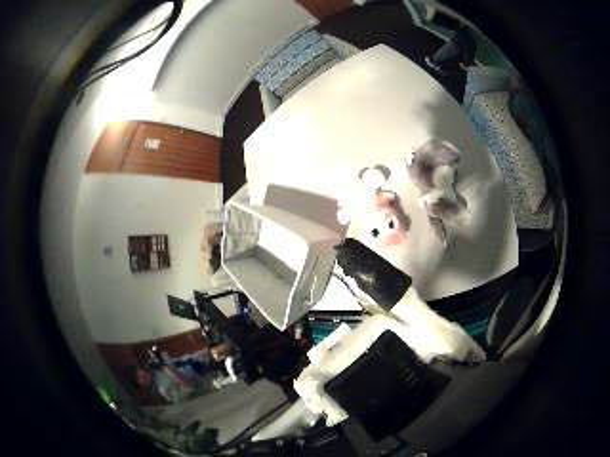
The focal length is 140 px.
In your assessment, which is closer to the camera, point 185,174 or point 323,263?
point 323,263

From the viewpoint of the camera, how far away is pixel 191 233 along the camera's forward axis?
2.159m

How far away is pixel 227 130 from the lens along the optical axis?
2867mm

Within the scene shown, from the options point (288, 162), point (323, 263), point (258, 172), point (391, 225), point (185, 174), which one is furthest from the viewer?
point (185, 174)

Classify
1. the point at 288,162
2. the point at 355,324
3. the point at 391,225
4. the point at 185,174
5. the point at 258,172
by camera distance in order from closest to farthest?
the point at 391,225 < the point at 355,324 < the point at 288,162 < the point at 258,172 < the point at 185,174

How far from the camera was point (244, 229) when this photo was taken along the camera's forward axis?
0.508 m

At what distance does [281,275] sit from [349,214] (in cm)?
34.3

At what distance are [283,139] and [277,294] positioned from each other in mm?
550

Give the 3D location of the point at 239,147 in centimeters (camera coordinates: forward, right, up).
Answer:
(242.0, -122.1, 149.9)

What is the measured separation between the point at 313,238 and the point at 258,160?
1.678 ft

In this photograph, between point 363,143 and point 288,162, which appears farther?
point 288,162

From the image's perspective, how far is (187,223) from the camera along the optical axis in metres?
2.123

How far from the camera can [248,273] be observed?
1.513 ft

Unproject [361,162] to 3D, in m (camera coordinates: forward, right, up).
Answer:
(0.338, 0.150, 0.162)

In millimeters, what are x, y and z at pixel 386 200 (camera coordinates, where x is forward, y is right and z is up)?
(278, 176, 52)

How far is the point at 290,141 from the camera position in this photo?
48.4cm

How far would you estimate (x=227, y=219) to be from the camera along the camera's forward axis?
44.3 centimetres

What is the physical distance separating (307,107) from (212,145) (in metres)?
3.477

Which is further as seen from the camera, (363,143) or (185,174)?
(185,174)

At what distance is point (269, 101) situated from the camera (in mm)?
912

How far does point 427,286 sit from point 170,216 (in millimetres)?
2998

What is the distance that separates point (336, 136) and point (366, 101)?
0.473 feet

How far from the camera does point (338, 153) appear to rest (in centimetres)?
37.6
